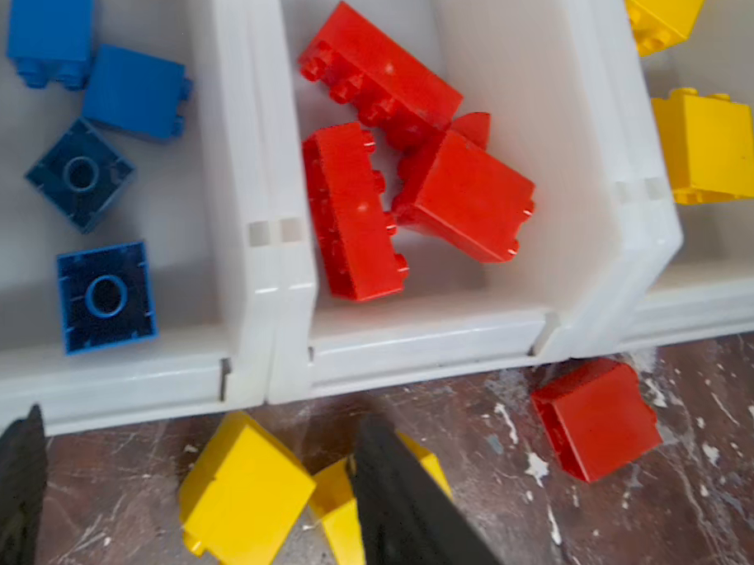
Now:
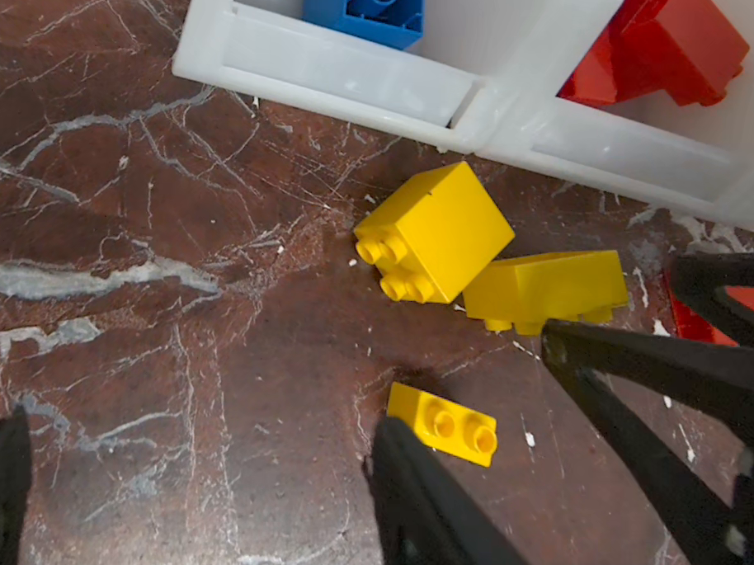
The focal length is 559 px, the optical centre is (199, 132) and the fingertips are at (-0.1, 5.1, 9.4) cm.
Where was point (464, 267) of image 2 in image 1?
[268, 539]
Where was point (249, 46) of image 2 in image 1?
out of view
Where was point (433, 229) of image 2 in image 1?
[225, 515]
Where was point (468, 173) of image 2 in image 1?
[257, 434]
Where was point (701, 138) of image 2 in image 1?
[511, 293]
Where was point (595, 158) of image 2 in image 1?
[386, 369]
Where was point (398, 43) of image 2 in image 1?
[133, 353]
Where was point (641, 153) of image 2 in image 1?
[432, 348]
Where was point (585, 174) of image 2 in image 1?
[387, 382]
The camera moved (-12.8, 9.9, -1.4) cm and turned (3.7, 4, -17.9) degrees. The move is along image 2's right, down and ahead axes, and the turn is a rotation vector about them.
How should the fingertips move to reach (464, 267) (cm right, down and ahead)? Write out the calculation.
Match in image 1: (268, 539)
Lens distortion: small
Corrected for the turn = (268, 539) rotated by (-3.7, -4, 17.9) degrees = (91, 593)
Disparity in x = 91 - 464 = -373 px
Pixels from centre = 91 - 199 = -108 px
Depth = (focal length * move right - pixels from centre * move ahead) / disparity = (559 * (-12.8) - (-108) * (-1.4)) / (-373) = (-7155.2 - 151.2) / (-373) = -7306.4 / (-373) = 19.6 cm
Right of the camera: about 9.3 cm
Down from the camera: about 4.4 cm
From the fingertips = (right, down, depth) - fingertips = (9.3, 4.4, 19.6) - (-0.1, 5.1, 9.4) = (9.4, -0.7, 10.2) cm
Would the fingertips close on that exact spot? no
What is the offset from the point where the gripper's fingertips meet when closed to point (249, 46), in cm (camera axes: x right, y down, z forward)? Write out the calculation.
Match in image 1: out of view, so can't triangulate
Depth: about 18.9 cm
Right of the camera: about 1.7 cm
Down from the camera: about -2.7 cm
From the fingertips = (right, down, depth) - fingertips = (1.7, -2.7, 18.9) - (-0.1, 5.1, 9.4) = (1.8, -7.8, 9.5) cm
Would the fingertips close on that exact spot? no
